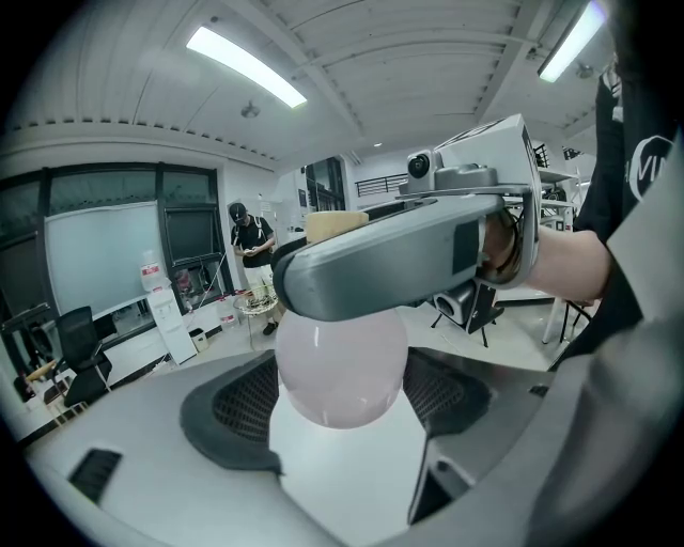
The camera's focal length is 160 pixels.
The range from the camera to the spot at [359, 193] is 676.9 cm.
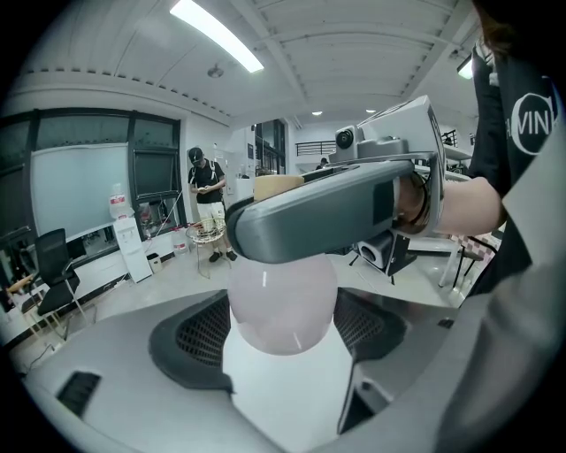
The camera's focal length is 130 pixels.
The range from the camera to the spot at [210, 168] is 155.8 cm.
